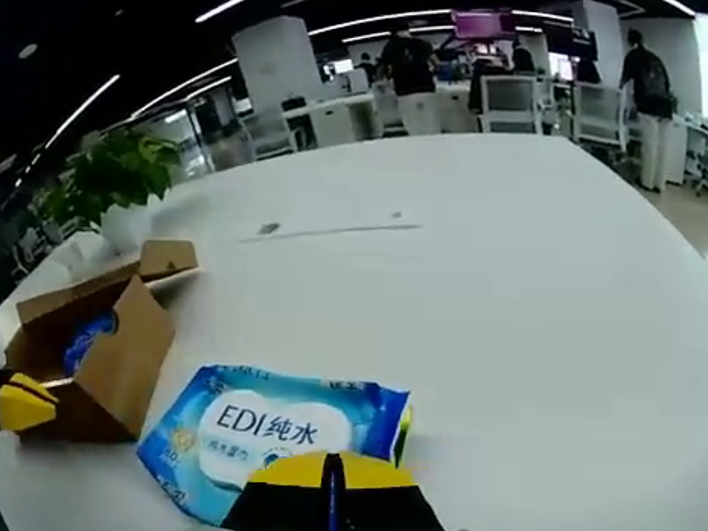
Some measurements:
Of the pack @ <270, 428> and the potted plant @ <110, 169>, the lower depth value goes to the pack.
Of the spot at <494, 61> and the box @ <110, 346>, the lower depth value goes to the box @ <110, 346>.
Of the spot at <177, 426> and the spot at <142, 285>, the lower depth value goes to the spot at <177, 426>.
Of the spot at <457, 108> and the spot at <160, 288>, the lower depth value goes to the spot at <160, 288>.
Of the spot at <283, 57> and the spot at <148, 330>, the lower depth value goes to the spot at <148, 330>.
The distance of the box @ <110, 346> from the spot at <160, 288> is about 10 inches.
